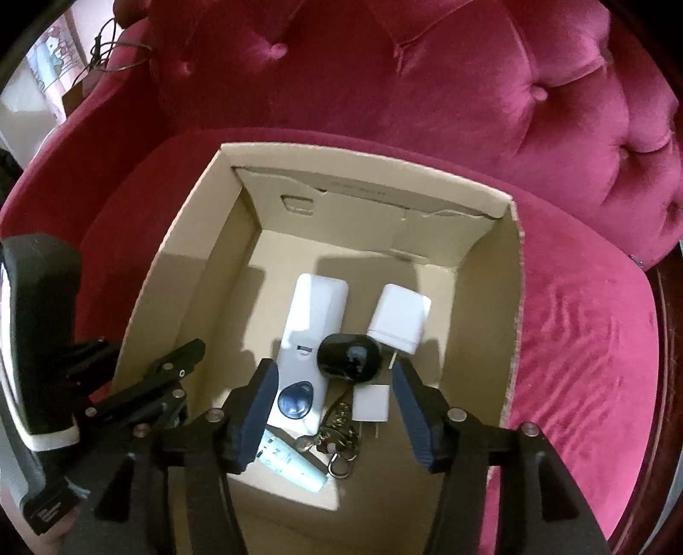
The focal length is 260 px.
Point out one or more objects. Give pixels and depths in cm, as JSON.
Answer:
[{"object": "blue teardrop key fob", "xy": [297, 399], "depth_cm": 18.9}]

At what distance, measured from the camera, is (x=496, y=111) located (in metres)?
0.223

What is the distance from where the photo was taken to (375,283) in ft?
0.789

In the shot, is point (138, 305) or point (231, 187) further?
point (231, 187)

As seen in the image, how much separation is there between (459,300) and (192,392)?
251 mm

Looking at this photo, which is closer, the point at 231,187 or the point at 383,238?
the point at 231,187

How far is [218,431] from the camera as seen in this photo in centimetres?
6.8

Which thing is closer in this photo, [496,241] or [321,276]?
[496,241]

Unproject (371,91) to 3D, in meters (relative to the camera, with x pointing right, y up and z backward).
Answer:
(0.045, 0.263, -0.264)

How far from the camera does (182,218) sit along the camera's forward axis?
5.77 inches

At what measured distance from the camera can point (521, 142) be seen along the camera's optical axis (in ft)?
0.791

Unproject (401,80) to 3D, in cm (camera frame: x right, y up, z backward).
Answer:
(8.0, 26.3, -23.7)

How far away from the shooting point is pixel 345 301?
224 millimetres

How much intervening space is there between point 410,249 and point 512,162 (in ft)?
0.756

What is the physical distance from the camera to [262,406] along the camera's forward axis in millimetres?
92

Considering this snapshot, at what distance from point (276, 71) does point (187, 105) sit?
0.205 metres

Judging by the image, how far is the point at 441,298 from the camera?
0.766ft

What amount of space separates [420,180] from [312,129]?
11.03 inches
